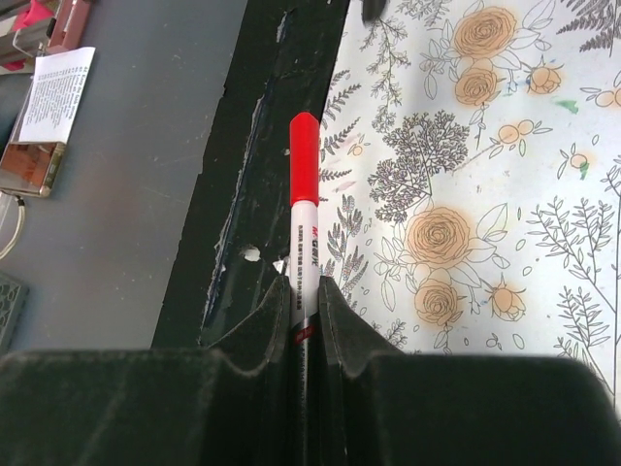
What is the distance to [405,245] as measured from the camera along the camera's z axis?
0.253 m

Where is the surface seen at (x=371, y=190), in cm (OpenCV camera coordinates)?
(4.3, -3.3, 27.4)

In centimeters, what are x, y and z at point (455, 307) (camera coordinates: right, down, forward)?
(8.7, 4.2, 22.9)

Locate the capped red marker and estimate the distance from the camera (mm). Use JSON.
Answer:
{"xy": [303, 194], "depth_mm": 143}

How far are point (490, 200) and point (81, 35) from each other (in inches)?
24.94

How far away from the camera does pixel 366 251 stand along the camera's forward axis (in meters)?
0.265

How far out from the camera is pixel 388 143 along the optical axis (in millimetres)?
276

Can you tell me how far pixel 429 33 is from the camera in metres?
0.281

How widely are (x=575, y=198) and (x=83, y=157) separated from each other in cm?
52.0

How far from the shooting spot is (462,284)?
23.0 cm

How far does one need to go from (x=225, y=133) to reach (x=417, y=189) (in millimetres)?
197

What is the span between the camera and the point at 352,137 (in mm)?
292

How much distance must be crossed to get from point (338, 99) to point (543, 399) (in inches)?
11.82

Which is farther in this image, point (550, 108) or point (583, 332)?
point (550, 108)

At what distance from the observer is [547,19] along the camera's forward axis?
0.241 meters

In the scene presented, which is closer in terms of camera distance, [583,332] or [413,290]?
[583,332]

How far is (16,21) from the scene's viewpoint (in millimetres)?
669

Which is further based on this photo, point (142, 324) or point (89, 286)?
point (89, 286)
